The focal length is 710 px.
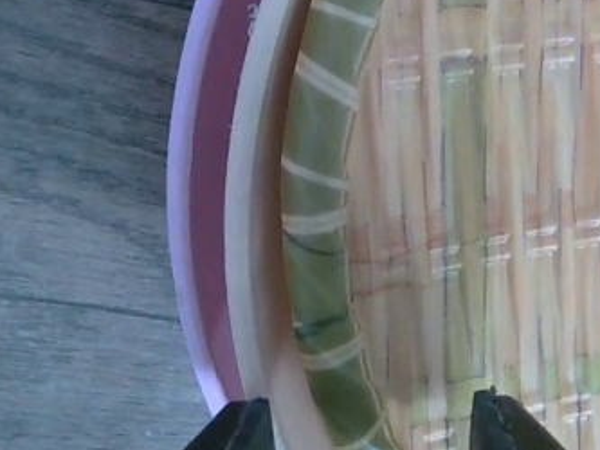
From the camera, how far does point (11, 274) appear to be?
135 mm

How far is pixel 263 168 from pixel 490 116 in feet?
0.135

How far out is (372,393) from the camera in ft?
0.361

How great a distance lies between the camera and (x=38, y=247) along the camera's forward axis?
134mm

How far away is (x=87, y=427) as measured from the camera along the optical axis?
0.146 metres

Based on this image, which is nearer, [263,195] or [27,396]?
[263,195]

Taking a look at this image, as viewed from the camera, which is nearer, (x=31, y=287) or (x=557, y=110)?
(x=557, y=110)

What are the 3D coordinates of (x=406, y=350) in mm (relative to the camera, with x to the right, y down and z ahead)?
(18, 21, 120)

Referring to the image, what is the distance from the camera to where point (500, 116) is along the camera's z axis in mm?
113

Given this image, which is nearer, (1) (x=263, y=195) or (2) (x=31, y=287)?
(1) (x=263, y=195)

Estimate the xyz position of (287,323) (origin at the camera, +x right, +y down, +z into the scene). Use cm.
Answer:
(-0.2, 1.4, 10.2)

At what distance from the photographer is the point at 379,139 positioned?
111mm

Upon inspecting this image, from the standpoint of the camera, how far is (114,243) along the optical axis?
13.5 centimetres

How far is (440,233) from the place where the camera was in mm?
117

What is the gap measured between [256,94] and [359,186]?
0.028 m

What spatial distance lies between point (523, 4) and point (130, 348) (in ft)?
0.315

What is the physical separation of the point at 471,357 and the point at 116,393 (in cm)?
7.0

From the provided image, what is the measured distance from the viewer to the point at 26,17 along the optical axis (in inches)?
4.75

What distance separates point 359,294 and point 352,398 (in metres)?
0.018

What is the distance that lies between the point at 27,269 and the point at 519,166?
0.090 meters

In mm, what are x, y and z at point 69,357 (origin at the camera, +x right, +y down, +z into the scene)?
(-44, 25, 141)
